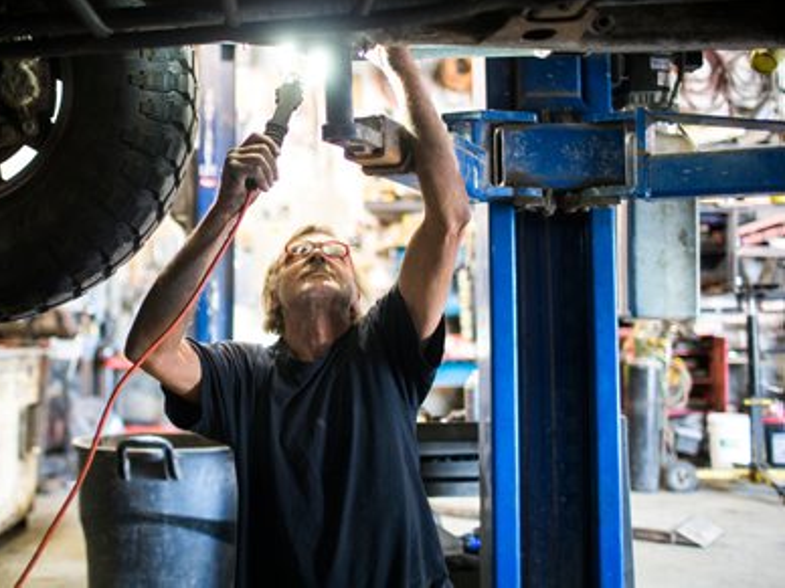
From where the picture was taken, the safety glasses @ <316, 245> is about 3.1m away.
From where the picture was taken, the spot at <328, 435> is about 2.8m away.
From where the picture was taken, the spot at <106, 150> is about 2.5m away.
